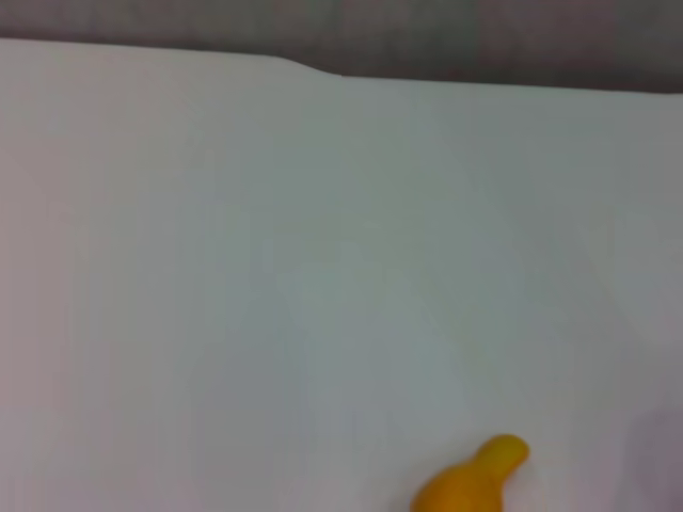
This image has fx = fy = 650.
Question: Quick one: depth of the spot at (433, 118) in millimeters? Digits only.
Answer: 476

Question: Any idea how far the spot at (123, 92) is from the table at (320, 267) in millimeters? Digits only.
Answer: 192

Question: Checking: how far is the table at (320, 267) from my camera right now in millimeters? Digits only.
Answer: 356

Question: For this image, is the spot at (408, 368) less than 100 millimetres away from the camera? Return a boolean.
Answer: false

Question: Which is at a greater distance from the camera, the spot at (483, 82) or the spot at (49, 146)?
Answer: spot at (483, 82)

Question: So which is further, the spot at (498, 57) or the spot at (30, 331)?
Answer: spot at (498, 57)

Question: Could you work out the distance between the spot at (498, 57) and the spot at (483, 82) in millimeters? Digits only.
Answer: 27

